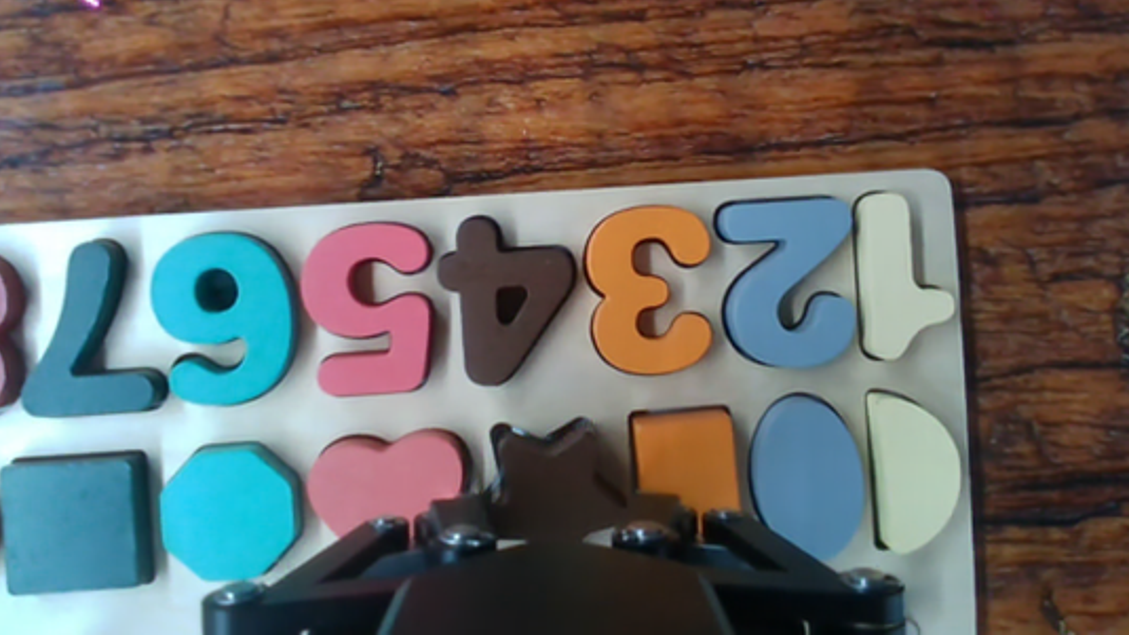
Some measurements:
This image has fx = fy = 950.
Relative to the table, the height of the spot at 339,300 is 0.020 metres.
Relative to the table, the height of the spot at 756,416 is 0.016 metres.
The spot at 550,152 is 0.000 metres above the table.
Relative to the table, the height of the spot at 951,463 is 0.019 metres.
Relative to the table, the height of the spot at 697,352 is 0.022 metres.
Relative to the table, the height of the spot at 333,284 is 0.019 metres.
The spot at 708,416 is 0.023 metres above the table.
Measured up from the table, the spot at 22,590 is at 0.019 metres.
